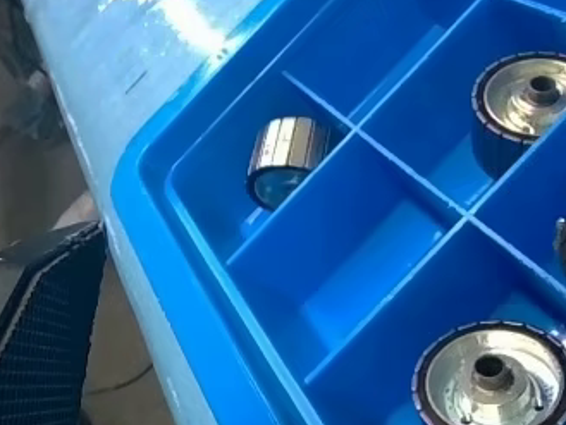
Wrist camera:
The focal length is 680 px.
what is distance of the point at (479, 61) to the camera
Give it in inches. 7.9
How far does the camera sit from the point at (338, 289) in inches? 8.3
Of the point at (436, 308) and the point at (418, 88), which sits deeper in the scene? point at (418, 88)
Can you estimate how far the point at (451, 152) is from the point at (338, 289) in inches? 2.2
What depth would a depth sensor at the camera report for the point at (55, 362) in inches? 3.2
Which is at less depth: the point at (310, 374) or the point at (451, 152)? point at (310, 374)
